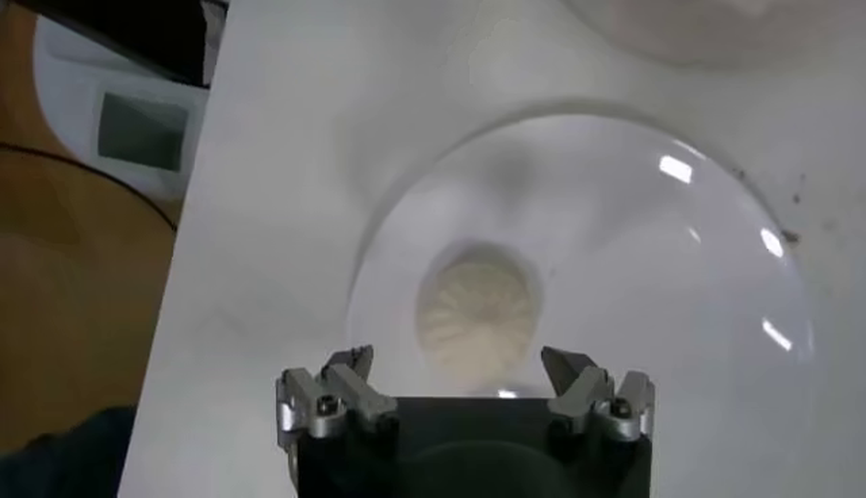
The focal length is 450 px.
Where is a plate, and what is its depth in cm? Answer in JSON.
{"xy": [642, 238], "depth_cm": 32.2}
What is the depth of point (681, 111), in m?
0.332
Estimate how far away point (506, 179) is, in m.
0.317
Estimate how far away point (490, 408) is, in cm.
16.2
